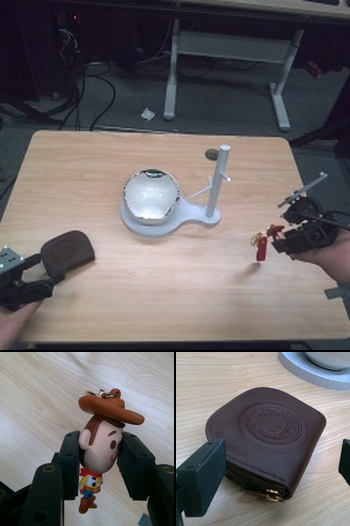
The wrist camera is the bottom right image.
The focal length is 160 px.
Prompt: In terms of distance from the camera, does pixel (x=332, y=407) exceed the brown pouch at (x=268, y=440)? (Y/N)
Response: Y.

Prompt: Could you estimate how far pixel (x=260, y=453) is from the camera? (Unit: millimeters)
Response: 115 mm.

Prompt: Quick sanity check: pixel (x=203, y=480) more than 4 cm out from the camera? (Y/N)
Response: Y.

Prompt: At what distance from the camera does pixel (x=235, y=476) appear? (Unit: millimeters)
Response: 114 mm.

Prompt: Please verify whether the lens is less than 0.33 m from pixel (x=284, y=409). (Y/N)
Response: Y.

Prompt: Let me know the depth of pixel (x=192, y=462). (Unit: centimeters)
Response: 6.9 cm.

